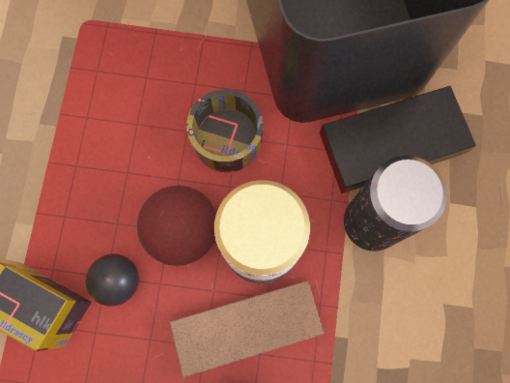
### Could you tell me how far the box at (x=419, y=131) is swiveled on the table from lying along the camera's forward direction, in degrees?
~74°

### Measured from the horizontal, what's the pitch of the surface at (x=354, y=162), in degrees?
~0°

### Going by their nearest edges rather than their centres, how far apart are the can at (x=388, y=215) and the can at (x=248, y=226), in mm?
~43 millimeters

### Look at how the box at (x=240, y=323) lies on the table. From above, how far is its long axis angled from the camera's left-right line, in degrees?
~16°

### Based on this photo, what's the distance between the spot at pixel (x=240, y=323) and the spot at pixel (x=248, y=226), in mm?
~120 millimeters

